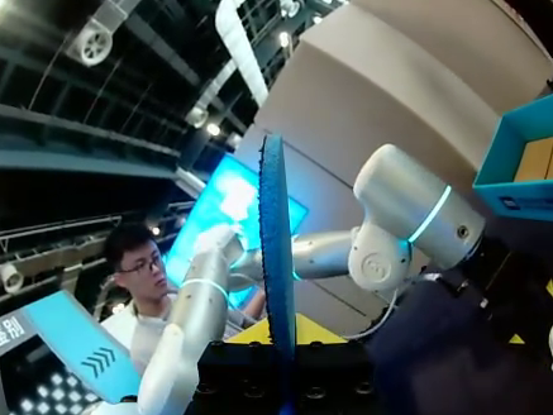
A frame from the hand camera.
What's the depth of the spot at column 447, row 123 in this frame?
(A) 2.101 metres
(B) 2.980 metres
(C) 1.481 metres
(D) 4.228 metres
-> C
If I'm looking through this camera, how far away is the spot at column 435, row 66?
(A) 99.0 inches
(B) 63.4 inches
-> B
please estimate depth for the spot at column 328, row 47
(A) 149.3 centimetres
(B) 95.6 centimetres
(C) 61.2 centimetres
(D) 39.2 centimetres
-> A
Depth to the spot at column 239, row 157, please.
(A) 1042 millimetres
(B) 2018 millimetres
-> B
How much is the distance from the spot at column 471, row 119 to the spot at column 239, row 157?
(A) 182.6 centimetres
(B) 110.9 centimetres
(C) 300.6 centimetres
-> A
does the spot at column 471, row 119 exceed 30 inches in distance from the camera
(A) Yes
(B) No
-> A
